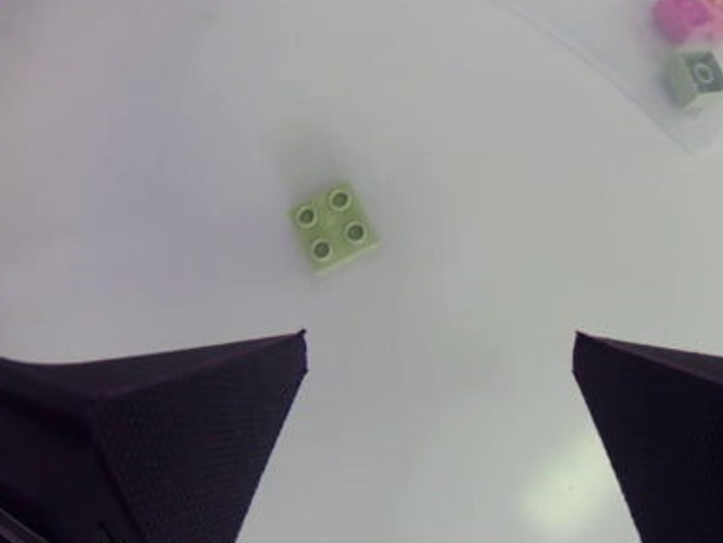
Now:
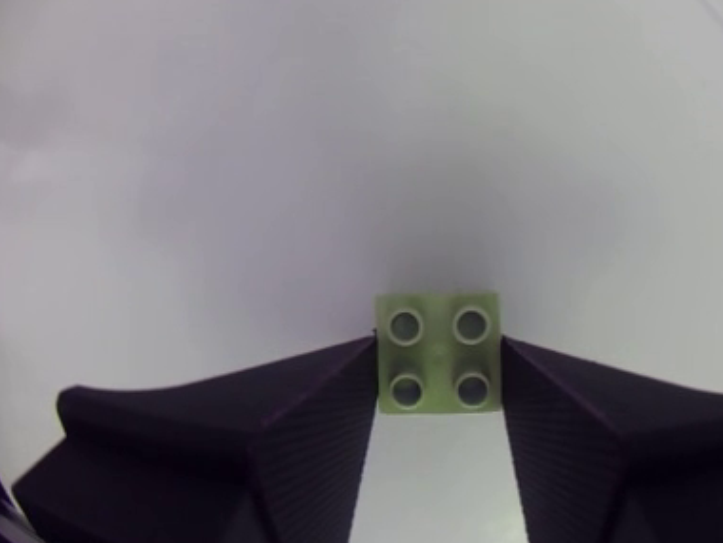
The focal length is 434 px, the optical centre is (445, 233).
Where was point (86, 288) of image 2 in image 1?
[113, 302]
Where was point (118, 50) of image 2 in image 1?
[91, 141]
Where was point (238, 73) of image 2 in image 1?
[185, 127]
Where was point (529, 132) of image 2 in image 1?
[364, 102]
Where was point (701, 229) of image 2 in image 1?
[490, 119]
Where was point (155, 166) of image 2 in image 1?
[145, 201]
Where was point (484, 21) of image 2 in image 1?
[322, 51]
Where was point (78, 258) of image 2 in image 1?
[102, 284]
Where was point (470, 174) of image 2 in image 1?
[337, 136]
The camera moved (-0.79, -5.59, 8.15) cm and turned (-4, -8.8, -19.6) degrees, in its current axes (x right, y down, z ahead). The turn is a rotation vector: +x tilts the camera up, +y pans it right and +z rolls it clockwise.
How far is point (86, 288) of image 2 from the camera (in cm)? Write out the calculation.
In image 1: (113, 302)
Lens distortion: too large to triangulate
Estimated depth ≈ 12.8 cm
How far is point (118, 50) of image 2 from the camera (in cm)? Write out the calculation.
In image 1: (91, 141)
Lens distortion: too large to triangulate
Estimated depth ≈ 14.2 cm
